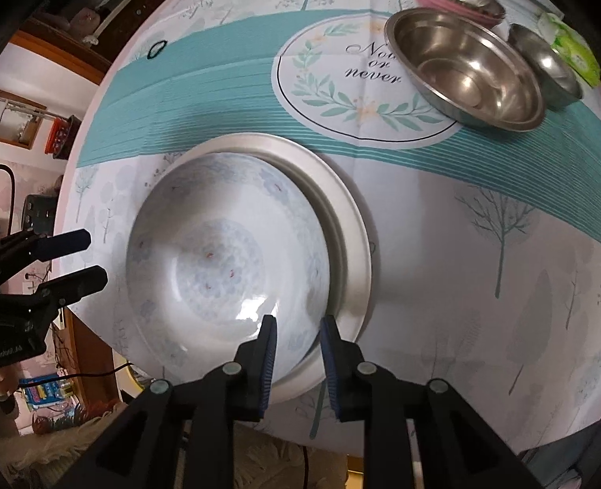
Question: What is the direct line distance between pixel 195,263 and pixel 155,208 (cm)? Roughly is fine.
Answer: Around 6 cm.

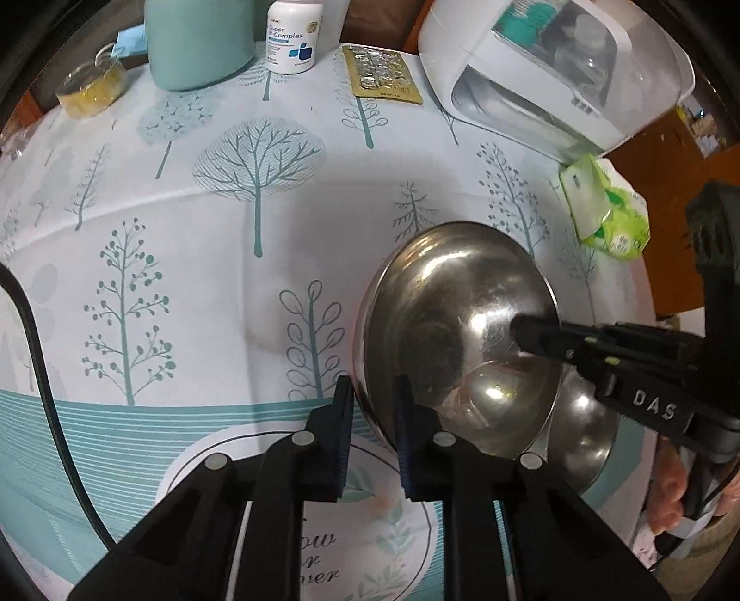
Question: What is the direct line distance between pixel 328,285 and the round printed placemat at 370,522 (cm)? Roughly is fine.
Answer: Around 16 cm.

